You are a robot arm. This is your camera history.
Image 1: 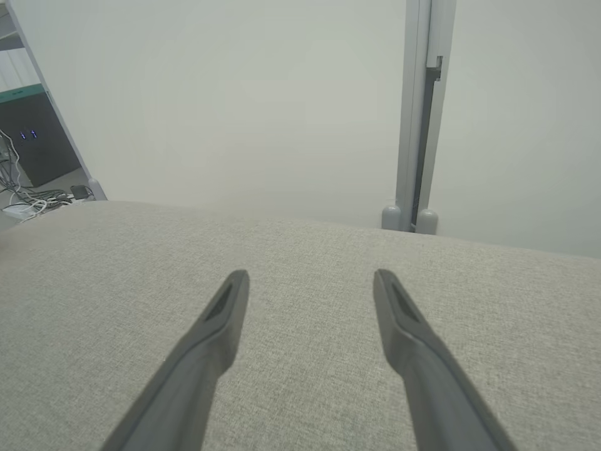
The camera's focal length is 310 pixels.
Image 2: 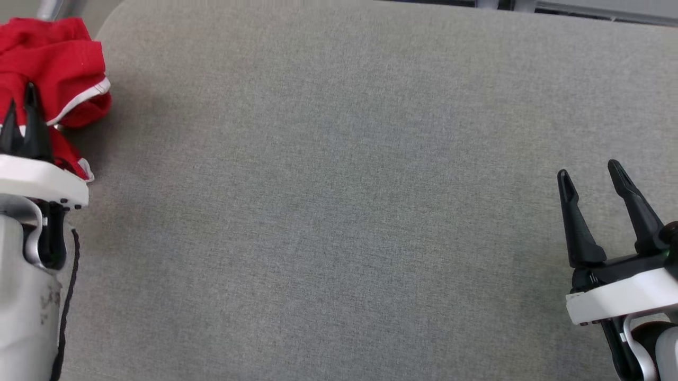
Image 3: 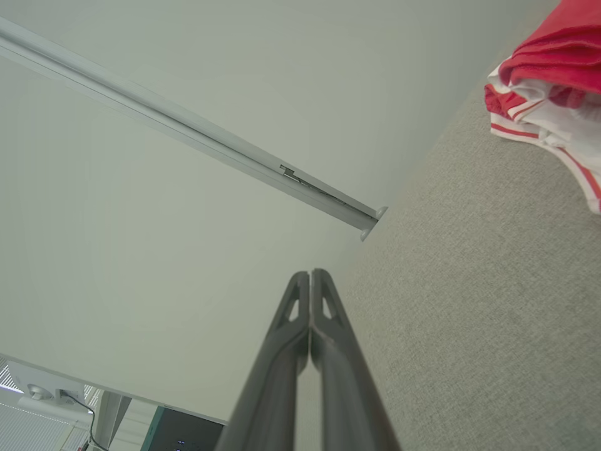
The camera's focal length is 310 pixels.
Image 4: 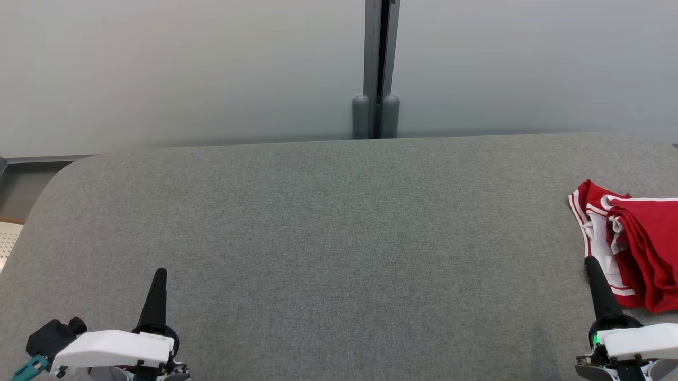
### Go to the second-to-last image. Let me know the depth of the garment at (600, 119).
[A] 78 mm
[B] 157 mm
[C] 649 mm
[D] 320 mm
B

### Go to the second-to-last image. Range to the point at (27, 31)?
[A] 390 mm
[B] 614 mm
B

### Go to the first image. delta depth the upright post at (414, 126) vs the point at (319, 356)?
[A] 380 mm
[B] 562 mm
A

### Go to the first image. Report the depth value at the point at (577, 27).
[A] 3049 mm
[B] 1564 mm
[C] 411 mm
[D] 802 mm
C

